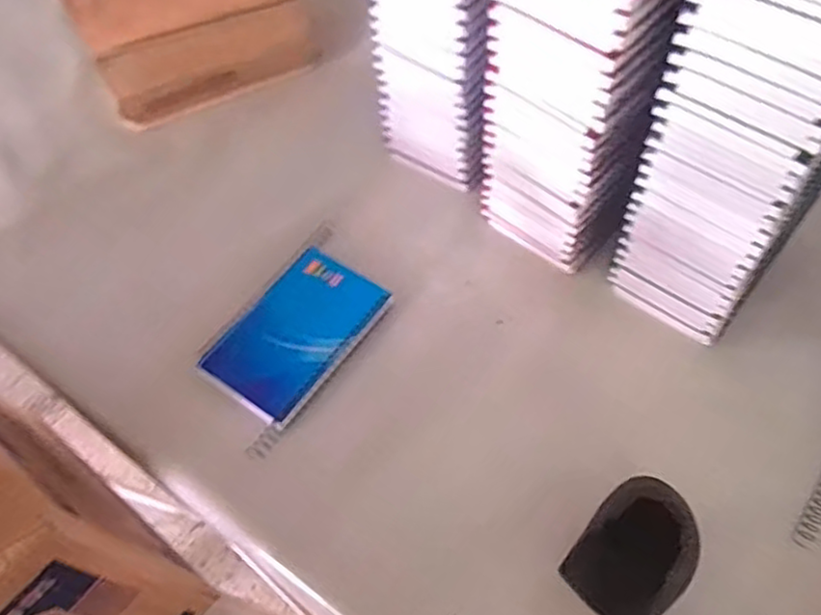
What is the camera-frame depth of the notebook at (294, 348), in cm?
51.6
